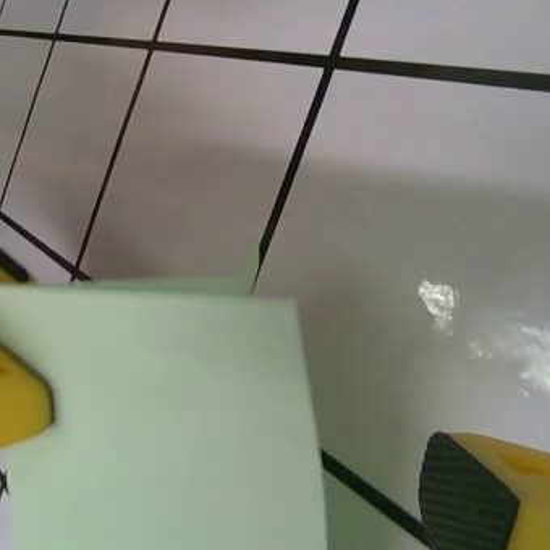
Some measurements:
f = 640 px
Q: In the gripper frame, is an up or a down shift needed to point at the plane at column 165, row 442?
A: Down
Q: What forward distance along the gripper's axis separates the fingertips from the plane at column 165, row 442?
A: ~1.6 in
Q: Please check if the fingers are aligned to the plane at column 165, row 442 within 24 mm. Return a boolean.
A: False
